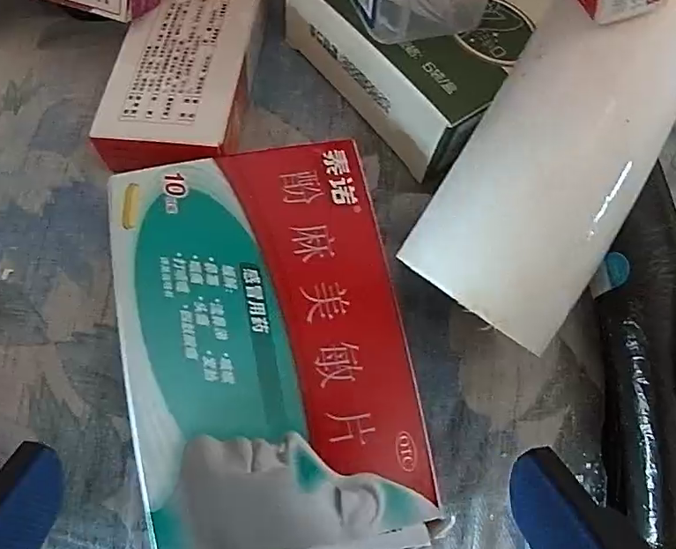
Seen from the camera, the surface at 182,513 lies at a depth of 11.4 cm.
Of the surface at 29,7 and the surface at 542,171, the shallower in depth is the surface at 542,171.
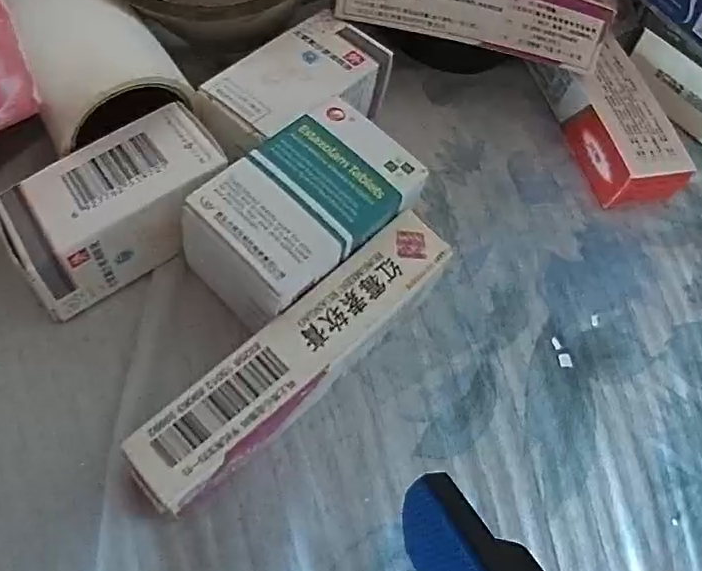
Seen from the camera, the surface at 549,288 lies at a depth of 20.0 cm.
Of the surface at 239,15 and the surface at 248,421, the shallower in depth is the surface at 248,421.
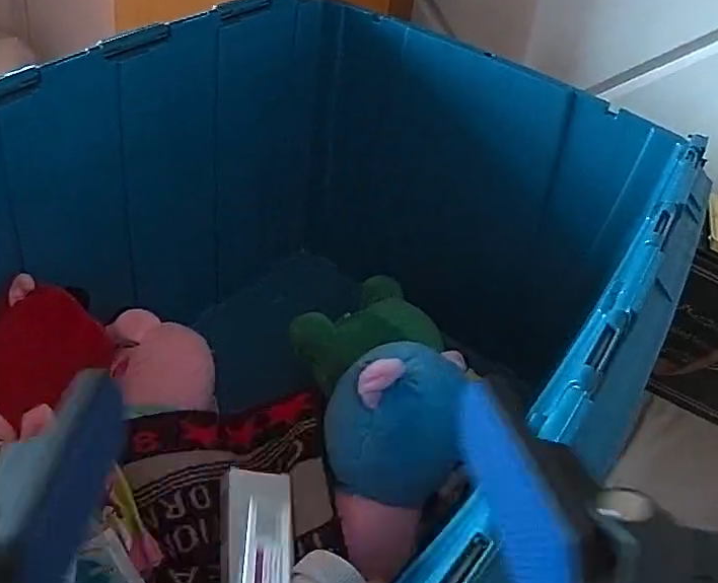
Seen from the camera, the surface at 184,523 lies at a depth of 34.8 cm.
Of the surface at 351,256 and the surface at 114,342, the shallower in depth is the surface at 114,342.
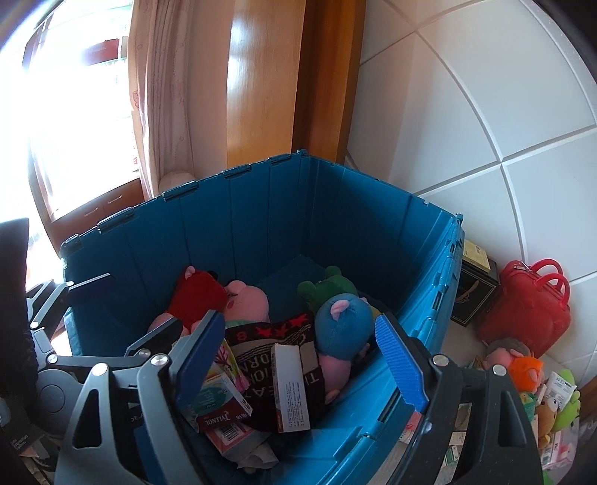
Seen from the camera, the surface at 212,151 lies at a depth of 108.3 cm.
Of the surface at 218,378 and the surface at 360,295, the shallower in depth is the surface at 218,378.
